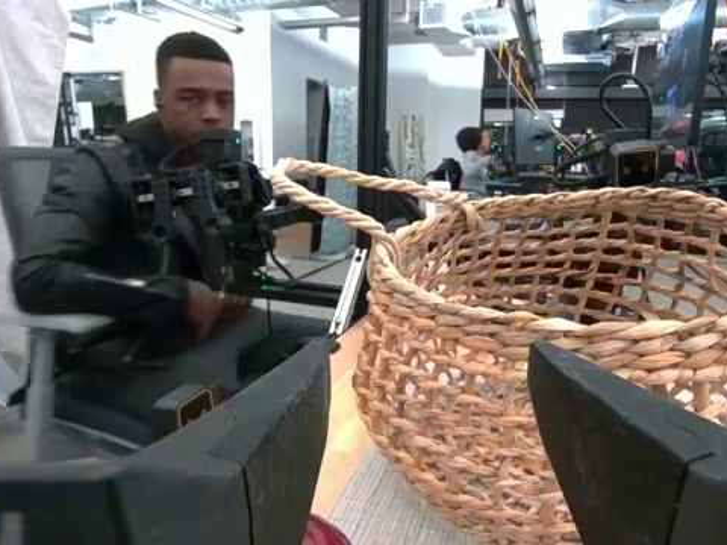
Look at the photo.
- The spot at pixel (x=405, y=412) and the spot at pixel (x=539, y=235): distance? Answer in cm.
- About 24.2 cm
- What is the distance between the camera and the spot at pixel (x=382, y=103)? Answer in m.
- About 0.749 m
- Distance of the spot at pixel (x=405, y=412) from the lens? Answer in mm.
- About 299 mm
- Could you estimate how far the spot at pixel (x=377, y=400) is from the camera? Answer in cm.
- About 31.5 cm
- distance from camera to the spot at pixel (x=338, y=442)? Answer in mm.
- About 450 mm
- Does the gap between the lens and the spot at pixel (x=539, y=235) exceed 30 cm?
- Yes
